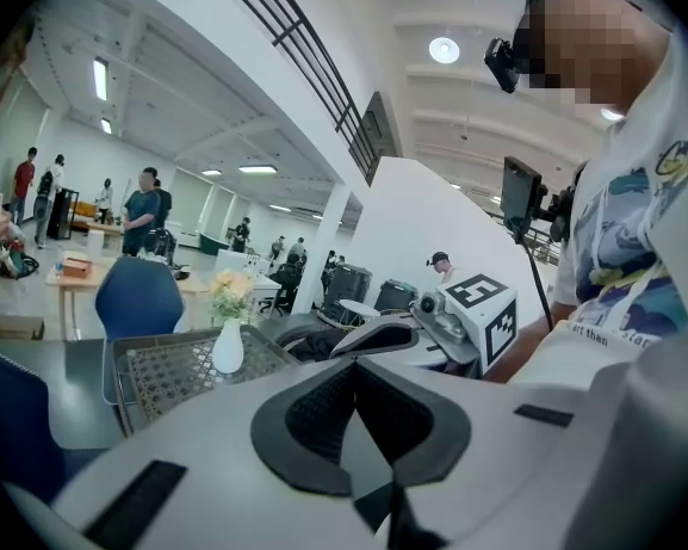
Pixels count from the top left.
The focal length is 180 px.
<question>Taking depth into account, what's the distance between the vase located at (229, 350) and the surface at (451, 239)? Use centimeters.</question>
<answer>I get 364 cm.</answer>
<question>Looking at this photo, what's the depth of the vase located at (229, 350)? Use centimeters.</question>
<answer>Its depth is about 50 cm.</answer>
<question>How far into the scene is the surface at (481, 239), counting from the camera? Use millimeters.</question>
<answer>Roughly 2859 mm from the viewpoint.</answer>
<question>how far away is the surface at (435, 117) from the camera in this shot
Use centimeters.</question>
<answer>Estimated at 379 cm.</answer>
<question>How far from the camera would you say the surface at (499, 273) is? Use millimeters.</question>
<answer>2689 mm.</answer>
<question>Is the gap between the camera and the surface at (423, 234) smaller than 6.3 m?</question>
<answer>yes</answer>
